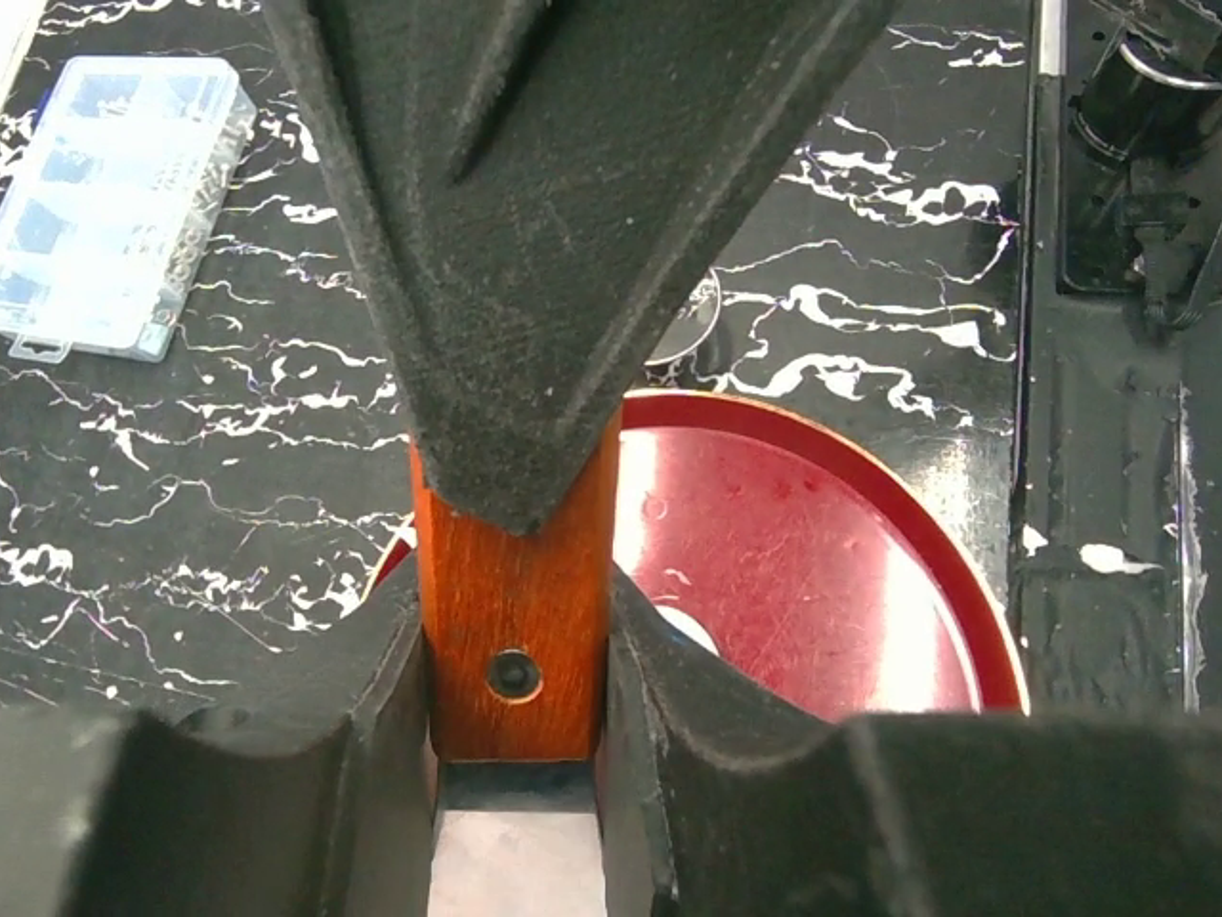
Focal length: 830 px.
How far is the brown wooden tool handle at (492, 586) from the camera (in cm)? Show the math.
Real size ≈ 2.2 cm
Edge pixels: (421, 586), (608, 586)
Size in pixels = 608 - 421 = 187 px
Depth = focal length × real size / size in pixels = 830 × 2.2 / 187 = 9.8 cm
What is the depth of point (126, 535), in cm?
48.5
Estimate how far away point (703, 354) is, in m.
0.43
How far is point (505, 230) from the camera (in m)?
0.07
